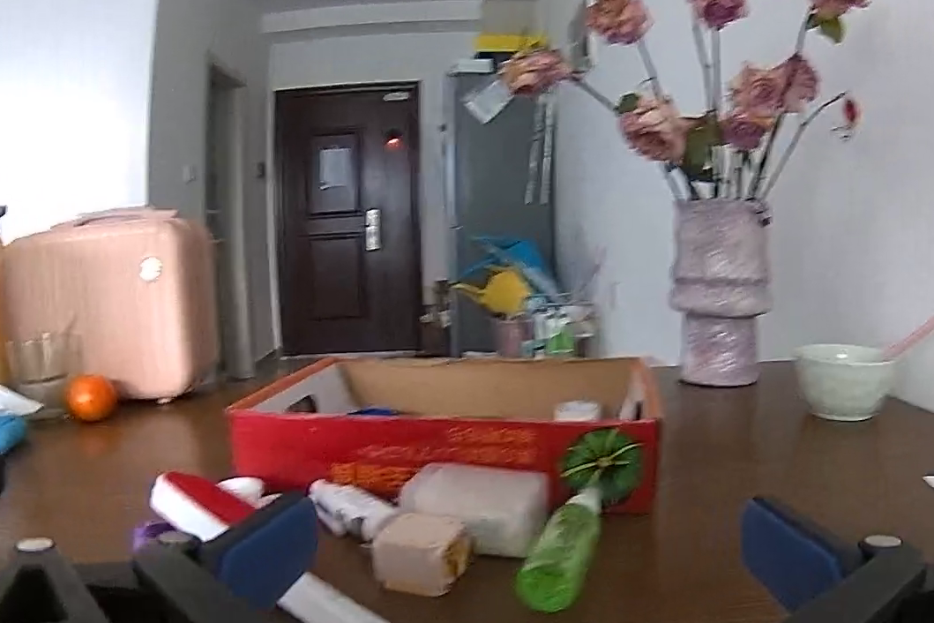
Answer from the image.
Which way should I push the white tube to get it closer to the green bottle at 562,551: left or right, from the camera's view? Right
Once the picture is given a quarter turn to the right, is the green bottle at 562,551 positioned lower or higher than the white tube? Lower
